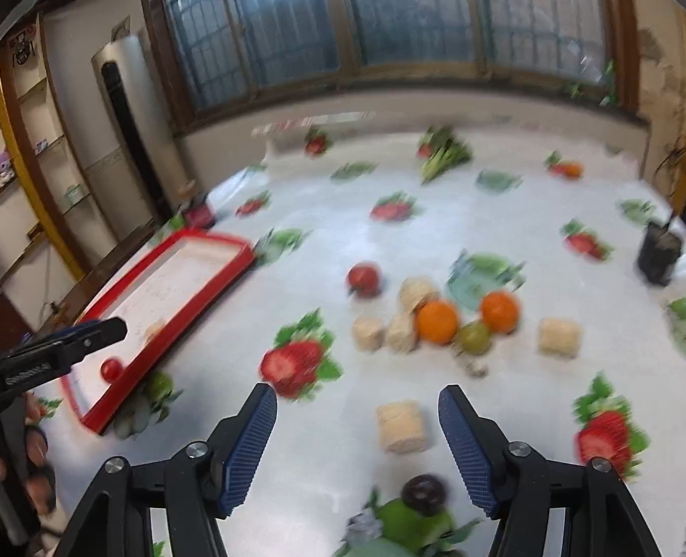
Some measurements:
**Question:** Along the viewing direction, how far away is the dark plum-like fruit @ 424,493? Use centimetres.
**Answer:** 13.6

**Question:** Along the viewing direction, how far away is the tan round block @ 404,426? Use centimetres.
**Answer:** 16.6

**Question:** Along the viewing direction, how far away is the surface at 463,254? Use centimetres.
**Answer:** 31.8

**Question:** Along the viewing direction, how far away is the surface at 350,61? Use centimetres.
**Answer:** 126.0

